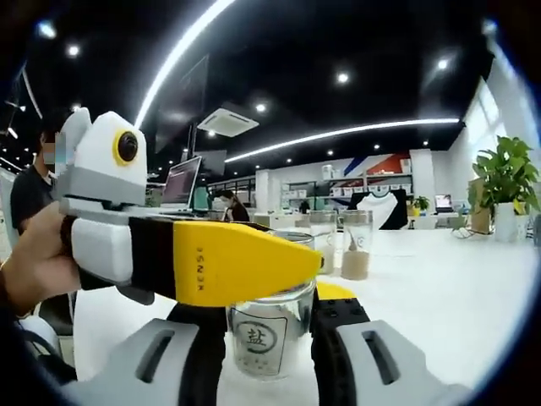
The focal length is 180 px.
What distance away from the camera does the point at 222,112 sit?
2721 mm

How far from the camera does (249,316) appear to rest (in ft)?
0.239

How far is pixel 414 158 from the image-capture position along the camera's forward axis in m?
3.524

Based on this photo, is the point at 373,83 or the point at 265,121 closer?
the point at 373,83

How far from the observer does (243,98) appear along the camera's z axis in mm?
2764

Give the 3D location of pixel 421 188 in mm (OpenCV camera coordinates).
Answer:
(3926, -377, 3324)

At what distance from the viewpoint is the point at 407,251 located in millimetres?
386

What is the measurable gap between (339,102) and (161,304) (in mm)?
3680

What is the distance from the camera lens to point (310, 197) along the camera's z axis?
4.019 meters

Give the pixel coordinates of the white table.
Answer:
[440,288]

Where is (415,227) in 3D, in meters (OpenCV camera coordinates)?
(2.095, 0.346, 1.891)

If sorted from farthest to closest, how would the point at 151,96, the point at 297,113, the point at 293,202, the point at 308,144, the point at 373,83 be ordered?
the point at 293,202 > the point at 308,144 > the point at 297,113 > the point at 373,83 > the point at 151,96

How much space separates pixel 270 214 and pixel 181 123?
3.272 m

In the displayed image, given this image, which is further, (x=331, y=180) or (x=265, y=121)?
(x=331, y=180)

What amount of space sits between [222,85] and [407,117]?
3.932m

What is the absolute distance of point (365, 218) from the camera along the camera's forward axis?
10.57 inches

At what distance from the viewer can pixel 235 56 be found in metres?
1.745

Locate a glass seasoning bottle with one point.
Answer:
(261, 337)

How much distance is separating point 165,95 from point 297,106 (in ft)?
8.141
